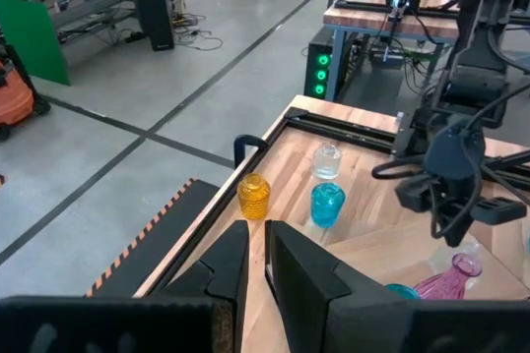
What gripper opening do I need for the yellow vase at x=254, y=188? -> 6.6 centimeters
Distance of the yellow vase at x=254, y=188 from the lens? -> 67.9 centimeters
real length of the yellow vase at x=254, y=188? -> 10.5 centimeters
